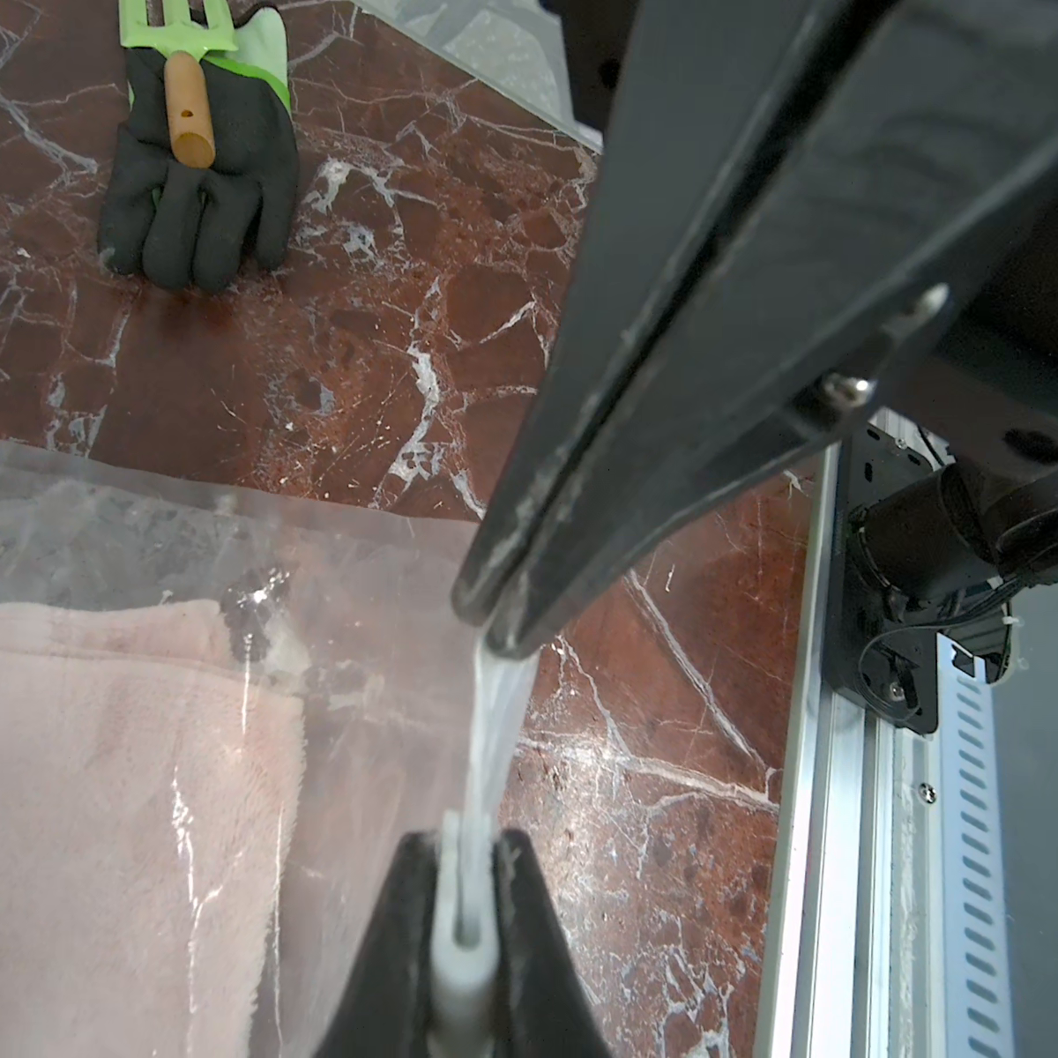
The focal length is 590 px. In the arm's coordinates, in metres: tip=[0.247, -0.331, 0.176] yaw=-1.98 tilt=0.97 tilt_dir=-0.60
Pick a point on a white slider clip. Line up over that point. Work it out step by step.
White slider clip: pixel (461, 972)
Going straight down, the gripper lands at: (465, 859)
Gap right in the image ≈ -0.008 m
Gap up in the image ≈ -0.010 m
Image right, in the arm's axes = (cos(yaw), sin(yaw)) = (cos(-1.98), sin(-1.98)) = (-0.398, -0.917)
Image up, in the arm's axes = (-sin(yaw), cos(yaw)) = (0.917, -0.398)
Move = gap right × image right + gap up × image up = -0.008 × (-0.398, -0.917) + (-0.010) × (0.917, -0.398) = (-0.006, 0.011) m
New position = tip + move = (0.247, -0.331) + (-0.006, 0.011) = (0.241, -0.320) m
Distance to move = √((-0.006)² + 0.011²) = 0.013 m
Lined up already (within 0.02 m)? 0.013 < 0.02, so yes
